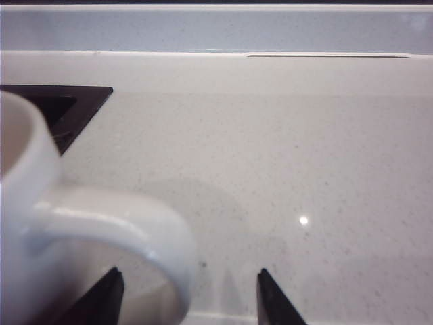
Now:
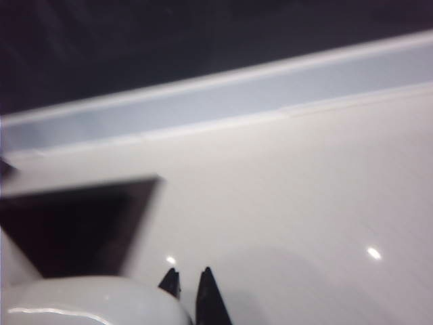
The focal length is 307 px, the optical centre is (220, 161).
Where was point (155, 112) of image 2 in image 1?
[116, 28]
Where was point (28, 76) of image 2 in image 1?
out of view
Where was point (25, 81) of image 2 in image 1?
out of view
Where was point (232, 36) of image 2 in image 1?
out of view
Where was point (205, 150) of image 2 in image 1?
[163, 75]
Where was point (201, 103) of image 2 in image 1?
[166, 28]
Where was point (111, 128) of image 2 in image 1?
[67, 36]
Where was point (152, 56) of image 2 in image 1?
out of view
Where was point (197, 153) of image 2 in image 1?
[155, 76]
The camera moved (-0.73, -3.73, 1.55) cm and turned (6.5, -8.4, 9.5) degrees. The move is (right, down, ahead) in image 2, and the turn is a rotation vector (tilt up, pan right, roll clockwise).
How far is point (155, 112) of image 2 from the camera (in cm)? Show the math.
Same point in image 1: (116, 28)
Lens distortion: small
Corrected for the turn = (116, 28) rotated by (-6.5, 8.4, -9.5) degrees = (151, 86)
Disparity in y = 86 - 112 = -26 px
Pixels from centre = 86 - 161 = -75 px
Depth = (focal length * move down - pixels from centre * move ahead) / disparity = (307 * (-3.73) - (-75) * 1.55) / (-26) = (-1145.11 - (-116.25)) / (-26) = -1028.86 / (-26) = 39.6 cm
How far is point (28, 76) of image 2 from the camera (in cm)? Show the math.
Same point in image 1: out of view, so can't triangulate
Depth by eye ≈ 41.0 cm
